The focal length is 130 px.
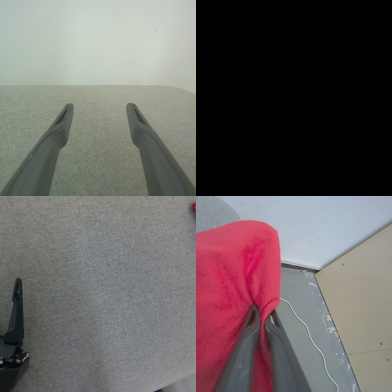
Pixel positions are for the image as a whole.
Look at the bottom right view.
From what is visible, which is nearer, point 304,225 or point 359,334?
point 304,225

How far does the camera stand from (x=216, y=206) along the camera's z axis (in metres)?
0.237

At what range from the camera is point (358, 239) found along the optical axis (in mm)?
770

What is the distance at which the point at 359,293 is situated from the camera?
2.598 ft

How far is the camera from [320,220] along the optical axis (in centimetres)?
57.3

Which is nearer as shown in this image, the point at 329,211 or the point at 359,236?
the point at 329,211

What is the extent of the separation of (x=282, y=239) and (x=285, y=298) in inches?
12.02

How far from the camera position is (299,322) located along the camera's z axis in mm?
735

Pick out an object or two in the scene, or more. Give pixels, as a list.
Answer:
- white cable (312, 340)

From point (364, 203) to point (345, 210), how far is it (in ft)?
0.245

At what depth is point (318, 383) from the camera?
2.044 feet

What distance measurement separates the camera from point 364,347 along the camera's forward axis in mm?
746

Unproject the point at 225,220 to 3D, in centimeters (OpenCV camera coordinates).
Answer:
(-12.6, -13.6, 23.5)

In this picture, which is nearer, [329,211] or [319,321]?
[329,211]

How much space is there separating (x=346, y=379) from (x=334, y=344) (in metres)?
0.189

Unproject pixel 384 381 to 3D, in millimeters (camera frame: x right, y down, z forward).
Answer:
(416, 402, 655)

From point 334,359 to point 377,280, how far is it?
0.462 meters

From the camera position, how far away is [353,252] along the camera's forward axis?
810 millimetres
